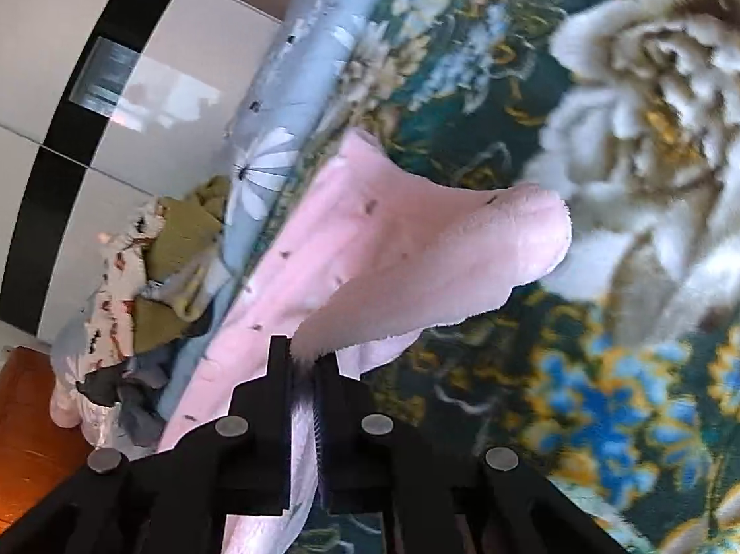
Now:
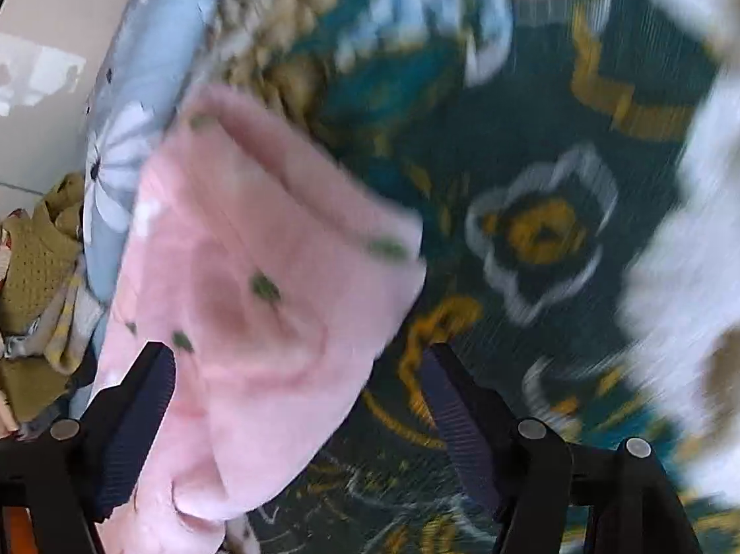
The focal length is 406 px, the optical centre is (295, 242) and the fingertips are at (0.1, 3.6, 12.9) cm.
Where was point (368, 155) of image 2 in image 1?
[414, 158]
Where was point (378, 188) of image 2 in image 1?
[427, 177]
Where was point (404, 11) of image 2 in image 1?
[447, 77]
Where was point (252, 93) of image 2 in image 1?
[364, 126]
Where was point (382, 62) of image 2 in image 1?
[431, 106]
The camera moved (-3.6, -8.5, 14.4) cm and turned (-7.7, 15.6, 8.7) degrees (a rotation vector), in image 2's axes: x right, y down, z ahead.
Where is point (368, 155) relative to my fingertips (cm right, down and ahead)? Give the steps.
Same point in image 1: (414, 158)
Lens distortion: too large to triangulate
Estimated depth ≈ 18.1 cm
Right of the camera = (x − centre x) × depth / focal length = (368 − 295) × 18.1 / 406 = 3.3 cm
Down from the camera = (y − centre y) × depth / focal length = (155 − 242) × 18.1 / 406 = -3.9 cm
From the fingertips = (right, down, depth) − fingertips = (3.3, -3.9, 18.1) − (0.1, 3.6, 12.9) = (3.2, -7.5, 5.2) cm
Is that point where the fingertips would close? no
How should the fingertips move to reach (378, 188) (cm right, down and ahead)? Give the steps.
Same point in image 1: (427, 177)
Lens distortion: too large to triangulate
Estimated depth ≈ 17.2 cm
Right of the camera = (x − centre x) × depth / focal length = (378 − 295) × 17.2 / 406 = 3.5 cm
Down from the camera = (y − centre y) × depth / focal length = (188 − 242) × 17.2 / 406 = -2.3 cm
From the fingertips = (right, down, depth) − fingertips = (3.5, -2.3, 17.2) − (0.1, 3.6, 12.9) = (3.4, -5.9, 4.3) cm
Is that point where the fingertips would close? no
